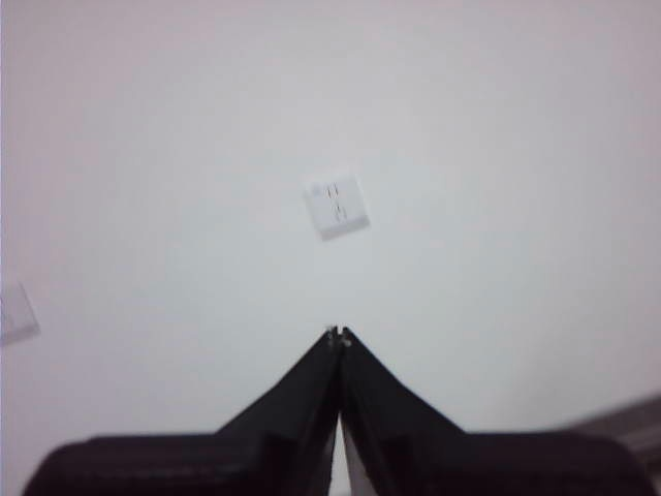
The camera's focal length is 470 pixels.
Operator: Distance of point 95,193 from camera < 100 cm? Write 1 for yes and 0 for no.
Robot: 1
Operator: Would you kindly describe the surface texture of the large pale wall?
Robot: The wall looks plain and smooth, with no visible pattern.
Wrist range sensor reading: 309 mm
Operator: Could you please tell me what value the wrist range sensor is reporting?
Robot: 309 mm
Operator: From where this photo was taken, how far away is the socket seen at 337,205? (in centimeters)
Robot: 73.9 cm.
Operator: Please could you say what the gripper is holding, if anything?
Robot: It doesn't appear to be holding anything.
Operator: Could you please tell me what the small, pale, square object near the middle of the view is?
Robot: It looks like a white plate fixed to the wall, probably a socket or switch.
